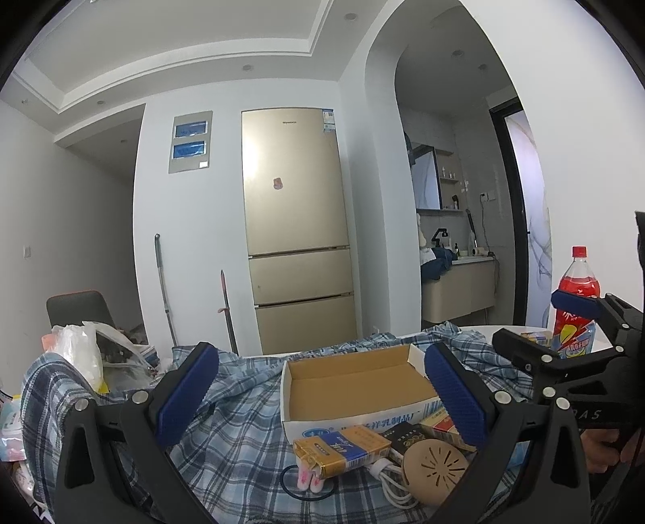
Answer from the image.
Input: how far between the gold fridge at (296, 225) and the empty open cardboard box at (354, 382)
Output: Close to 3.1 ft.
Input: What is the direct line distance between the blue plaid shirt at (238, 406) and point (202, 181)?
Output: About 5.4 ft, straight-line.
Input: whats closer to the camera the blue plaid shirt at (238, 406) or the empty open cardboard box at (354, 382)
Output: the blue plaid shirt
Input: Order point (475, 107) and the gold fridge at (296, 225) by distance to the camera: which is closest?
Output: The gold fridge at (296, 225) is nearer the lens.
Input: Which is farther from the spot the photo was taken from, point (457, 207) or point (296, 225)?
Output: That's point (457, 207).
Input: need distance point (475, 107) to point (296, 225)
Output: roughly 6.9 ft
Input: Let me know the depth of point (202, 181).
Output: Around 5.0 ft.
Input: Which of these is closer to the viewer: point (128, 243) or point (165, 131)?
Output: Point (165, 131), I think.
